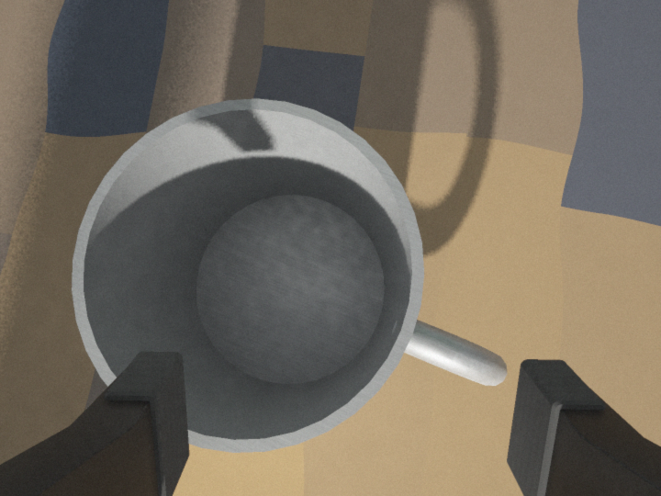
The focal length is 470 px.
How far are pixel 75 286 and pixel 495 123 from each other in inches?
7.34

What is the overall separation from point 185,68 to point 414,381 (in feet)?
0.60

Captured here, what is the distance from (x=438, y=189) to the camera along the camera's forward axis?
0.716 ft

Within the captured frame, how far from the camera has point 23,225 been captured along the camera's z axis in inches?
8.78

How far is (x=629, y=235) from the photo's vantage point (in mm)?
212

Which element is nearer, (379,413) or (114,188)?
(114,188)

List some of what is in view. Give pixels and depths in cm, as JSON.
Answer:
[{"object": "mug", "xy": [260, 273], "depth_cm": 21.2}]

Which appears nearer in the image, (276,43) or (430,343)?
(430,343)

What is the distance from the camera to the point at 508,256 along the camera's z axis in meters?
0.21

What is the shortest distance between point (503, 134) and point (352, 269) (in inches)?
3.73

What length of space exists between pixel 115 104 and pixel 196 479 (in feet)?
0.58

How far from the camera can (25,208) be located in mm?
224

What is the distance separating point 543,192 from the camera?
0.710ft

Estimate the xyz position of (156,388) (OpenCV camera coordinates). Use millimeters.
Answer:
(-32, 26, 88)

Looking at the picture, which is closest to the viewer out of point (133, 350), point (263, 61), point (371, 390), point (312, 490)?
point (371, 390)

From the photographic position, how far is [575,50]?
0.738 ft

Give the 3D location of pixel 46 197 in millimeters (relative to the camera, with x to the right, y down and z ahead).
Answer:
(-134, -24, 225)

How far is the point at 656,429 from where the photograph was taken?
20.1 cm
